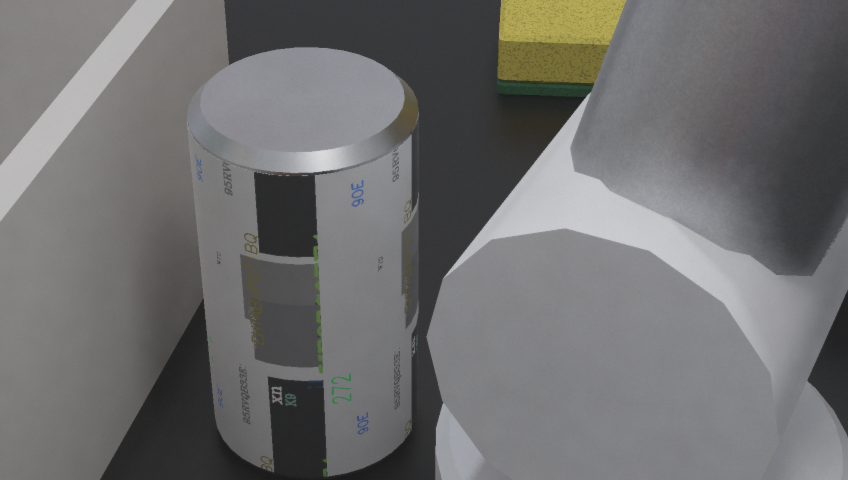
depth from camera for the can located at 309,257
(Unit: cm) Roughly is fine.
45
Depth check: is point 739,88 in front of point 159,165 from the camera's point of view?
yes
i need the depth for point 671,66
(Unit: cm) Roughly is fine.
36
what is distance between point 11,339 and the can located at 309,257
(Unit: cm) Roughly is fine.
8
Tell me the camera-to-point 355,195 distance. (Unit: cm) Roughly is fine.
44
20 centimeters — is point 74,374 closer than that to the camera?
no
